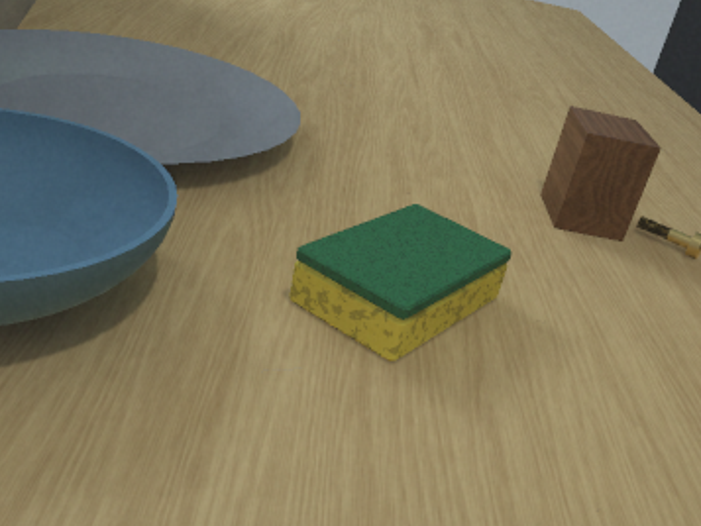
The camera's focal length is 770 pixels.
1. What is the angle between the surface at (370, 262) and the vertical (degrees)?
90°.
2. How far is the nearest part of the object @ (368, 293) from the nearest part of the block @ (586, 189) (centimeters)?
11cm.
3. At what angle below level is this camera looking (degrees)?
28°.
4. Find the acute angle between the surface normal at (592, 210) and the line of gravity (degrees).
90°.
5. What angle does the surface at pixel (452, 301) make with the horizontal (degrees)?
88°.
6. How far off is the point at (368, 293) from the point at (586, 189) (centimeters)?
20cm.
